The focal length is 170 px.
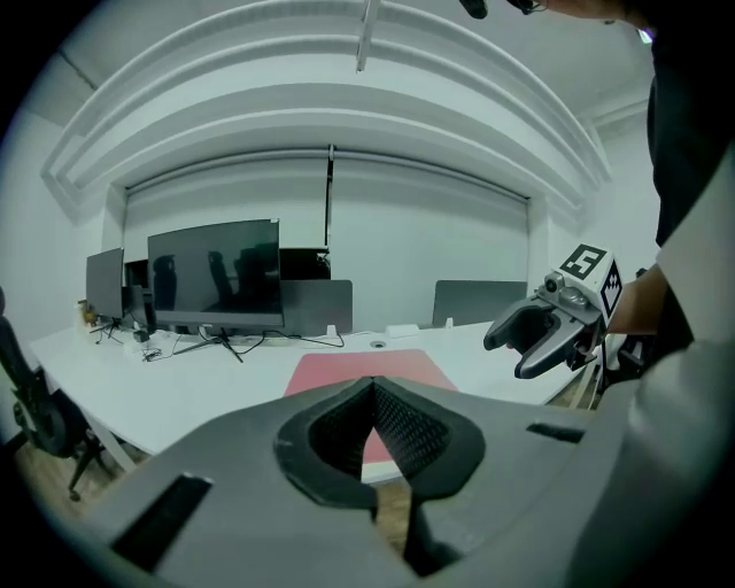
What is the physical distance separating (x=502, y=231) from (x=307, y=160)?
5.034 ft

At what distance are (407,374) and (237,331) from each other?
742 mm

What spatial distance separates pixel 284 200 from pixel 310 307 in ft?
2.193

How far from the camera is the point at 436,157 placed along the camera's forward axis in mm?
917

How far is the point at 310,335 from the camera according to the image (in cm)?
73.3

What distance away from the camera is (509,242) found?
121.4 centimetres

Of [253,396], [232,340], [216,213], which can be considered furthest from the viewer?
[216,213]

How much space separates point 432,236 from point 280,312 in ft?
3.230

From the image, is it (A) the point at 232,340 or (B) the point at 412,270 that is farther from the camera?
(B) the point at 412,270

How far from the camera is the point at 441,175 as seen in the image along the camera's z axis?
1.020 m

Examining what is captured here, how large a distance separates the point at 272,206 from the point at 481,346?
1288mm

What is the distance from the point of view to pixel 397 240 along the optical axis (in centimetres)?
102.9

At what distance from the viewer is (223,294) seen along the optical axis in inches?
19.68

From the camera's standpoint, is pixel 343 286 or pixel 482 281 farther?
pixel 482 281

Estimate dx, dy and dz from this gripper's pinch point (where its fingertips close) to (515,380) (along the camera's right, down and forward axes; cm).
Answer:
(42.8, 21.0, 28.6)

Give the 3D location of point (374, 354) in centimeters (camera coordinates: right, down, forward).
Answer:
(2.1, 22.6, 61.4)

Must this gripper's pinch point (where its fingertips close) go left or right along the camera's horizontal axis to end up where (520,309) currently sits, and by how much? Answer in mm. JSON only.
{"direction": "right", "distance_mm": 213}

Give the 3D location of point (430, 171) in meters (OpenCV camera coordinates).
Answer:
(0.412, -0.822, 1.002)

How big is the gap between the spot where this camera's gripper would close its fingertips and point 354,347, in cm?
58.2

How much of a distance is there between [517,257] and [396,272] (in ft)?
3.878

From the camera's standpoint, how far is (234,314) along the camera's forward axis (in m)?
0.519

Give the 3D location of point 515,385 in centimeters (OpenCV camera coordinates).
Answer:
(41.8, 26.6, 37.6)

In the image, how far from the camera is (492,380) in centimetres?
41.7

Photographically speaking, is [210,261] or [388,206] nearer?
[210,261]

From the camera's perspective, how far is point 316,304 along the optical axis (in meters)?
0.713

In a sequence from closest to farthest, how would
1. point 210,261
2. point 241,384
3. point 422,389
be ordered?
point 422,389 → point 241,384 → point 210,261

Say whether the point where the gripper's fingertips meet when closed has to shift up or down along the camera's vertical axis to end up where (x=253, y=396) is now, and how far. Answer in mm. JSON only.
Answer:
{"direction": "down", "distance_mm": 209}
